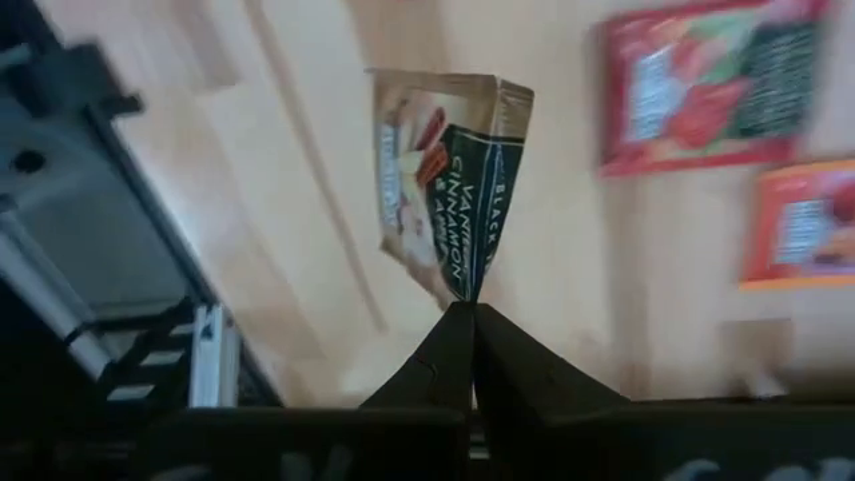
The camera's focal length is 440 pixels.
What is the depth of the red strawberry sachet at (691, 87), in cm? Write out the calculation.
Actual size ≈ 7.5 cm
Opposite edges: (608, 87), (811, 87)
Apparent size = 811 - 608 = 203 px
Distance = focal length * actual size / apparent size = 440 * 7.5 / 203 = 16.3 cm
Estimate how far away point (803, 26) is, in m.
0.15
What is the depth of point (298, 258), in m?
0.25
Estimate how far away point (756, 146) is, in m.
0.18
